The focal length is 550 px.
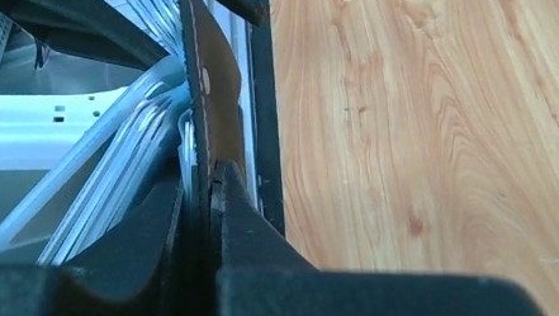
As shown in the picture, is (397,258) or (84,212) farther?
(397,258)

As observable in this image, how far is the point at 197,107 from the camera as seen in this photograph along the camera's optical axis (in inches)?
4.65

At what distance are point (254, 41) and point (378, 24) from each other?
0.480 feet

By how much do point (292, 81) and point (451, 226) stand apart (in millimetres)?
223

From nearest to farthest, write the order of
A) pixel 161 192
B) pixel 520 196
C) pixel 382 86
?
pixel 161 192, pixel 520 196, pixel 382 86

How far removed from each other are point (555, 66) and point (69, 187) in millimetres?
505

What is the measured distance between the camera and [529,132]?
1.641 ft

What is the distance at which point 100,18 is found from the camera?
0.165m

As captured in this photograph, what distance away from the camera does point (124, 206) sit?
4.68 inches

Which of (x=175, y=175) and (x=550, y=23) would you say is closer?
(x=175, y=175)

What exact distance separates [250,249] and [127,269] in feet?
0.063

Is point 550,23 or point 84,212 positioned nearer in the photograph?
point 84,212

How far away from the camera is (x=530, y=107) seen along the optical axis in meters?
0.511

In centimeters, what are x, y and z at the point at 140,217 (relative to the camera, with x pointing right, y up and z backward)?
(-2.5, -1.1, -9.8)

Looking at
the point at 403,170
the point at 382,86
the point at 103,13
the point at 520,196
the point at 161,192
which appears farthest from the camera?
the point at 382,86

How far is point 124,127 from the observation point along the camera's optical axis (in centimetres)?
12.2

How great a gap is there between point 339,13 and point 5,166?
0.392 m

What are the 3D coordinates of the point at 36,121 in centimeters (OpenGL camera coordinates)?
(-19.0, 2.8, -40.9)

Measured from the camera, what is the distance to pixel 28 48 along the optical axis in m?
0.740

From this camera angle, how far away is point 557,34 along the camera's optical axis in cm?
53.7

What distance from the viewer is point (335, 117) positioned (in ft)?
1.839

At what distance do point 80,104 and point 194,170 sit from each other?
1.097 feet

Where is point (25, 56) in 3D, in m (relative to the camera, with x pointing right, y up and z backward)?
(-0.360, 0.143, -0.733)
